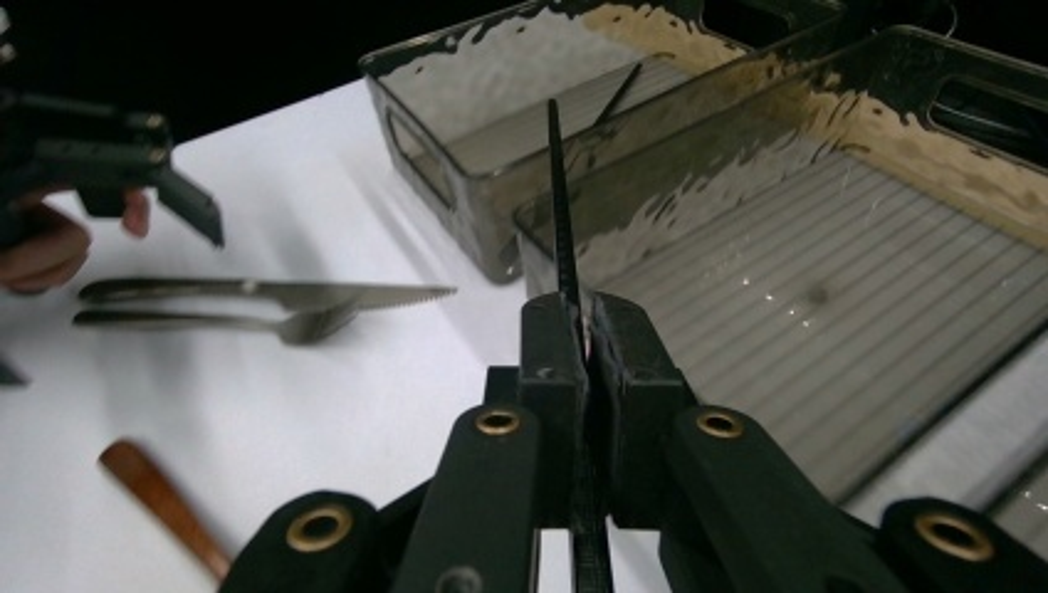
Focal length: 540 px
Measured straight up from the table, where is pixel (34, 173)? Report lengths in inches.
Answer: It's 4.0 inches up.
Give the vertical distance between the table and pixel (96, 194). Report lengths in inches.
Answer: It's 3.5 inches up.
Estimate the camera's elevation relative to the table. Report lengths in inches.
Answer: It's 8.7 inches up.
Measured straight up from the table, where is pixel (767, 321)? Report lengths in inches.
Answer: Its height is 0.0 inches.
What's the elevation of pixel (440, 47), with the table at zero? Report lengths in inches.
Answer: Its height is 2.6 inches.
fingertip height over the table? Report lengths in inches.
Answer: The drop is 5.1 inches.
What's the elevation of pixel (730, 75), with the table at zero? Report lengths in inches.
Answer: Its height is 2.6 inches.
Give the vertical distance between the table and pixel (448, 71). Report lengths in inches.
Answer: It's 1.9 inches up.
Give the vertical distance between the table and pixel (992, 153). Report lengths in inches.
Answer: Its height is 1.0 inches.
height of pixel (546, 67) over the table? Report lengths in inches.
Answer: Its height is 1.0 inches.
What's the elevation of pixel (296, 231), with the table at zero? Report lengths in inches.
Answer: It's 0.0 inches up.
